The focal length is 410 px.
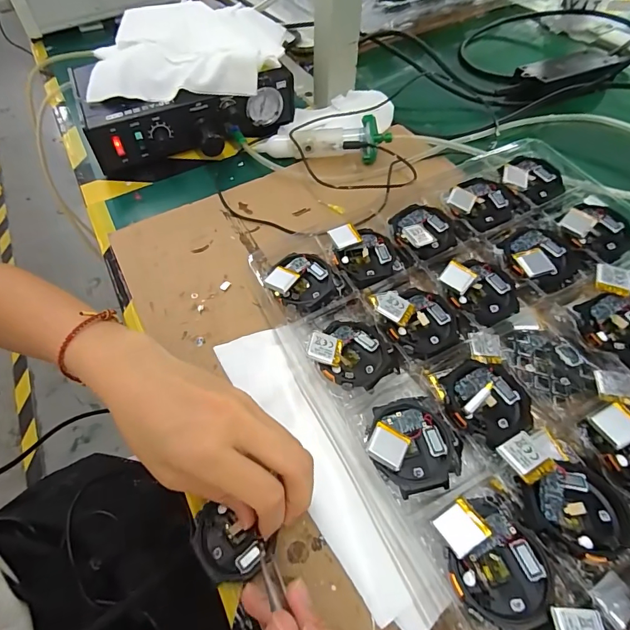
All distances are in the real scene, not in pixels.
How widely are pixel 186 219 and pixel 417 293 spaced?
0.240m

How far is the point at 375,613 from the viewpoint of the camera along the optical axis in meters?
0.244

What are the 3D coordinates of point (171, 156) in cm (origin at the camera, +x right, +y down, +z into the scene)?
(-16.9, -18.6, 45.9)

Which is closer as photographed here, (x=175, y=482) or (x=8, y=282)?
(x=175, y=482)

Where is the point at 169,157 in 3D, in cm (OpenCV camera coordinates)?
(-17.2, -18.6, 45.9)

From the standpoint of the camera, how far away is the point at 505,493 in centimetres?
26.0

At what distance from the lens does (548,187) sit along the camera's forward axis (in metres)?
0.384

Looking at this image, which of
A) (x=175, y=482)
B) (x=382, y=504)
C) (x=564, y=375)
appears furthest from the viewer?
(x=564, y=375)

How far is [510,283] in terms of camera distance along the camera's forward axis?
0.331 meters

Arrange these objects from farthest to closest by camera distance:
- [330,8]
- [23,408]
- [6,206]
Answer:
[6,206]
[23,408]
[330,8]

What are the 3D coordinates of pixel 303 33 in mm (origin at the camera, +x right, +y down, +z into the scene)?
(-19, -425, 592)

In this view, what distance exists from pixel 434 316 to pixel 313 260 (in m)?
0.102

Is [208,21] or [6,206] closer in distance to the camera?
[208,21]

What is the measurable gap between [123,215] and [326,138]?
23.8 centimetres

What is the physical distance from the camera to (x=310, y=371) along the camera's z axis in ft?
1.047

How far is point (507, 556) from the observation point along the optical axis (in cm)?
23.9

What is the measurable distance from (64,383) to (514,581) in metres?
1.213

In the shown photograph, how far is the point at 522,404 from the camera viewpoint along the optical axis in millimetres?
285

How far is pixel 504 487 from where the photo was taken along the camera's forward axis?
26.2 cm

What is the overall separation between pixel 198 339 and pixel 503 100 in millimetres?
490

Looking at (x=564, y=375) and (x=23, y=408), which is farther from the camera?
(x=23, y=408)

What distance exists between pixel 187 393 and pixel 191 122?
0.337 metres

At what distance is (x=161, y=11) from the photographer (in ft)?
1.470
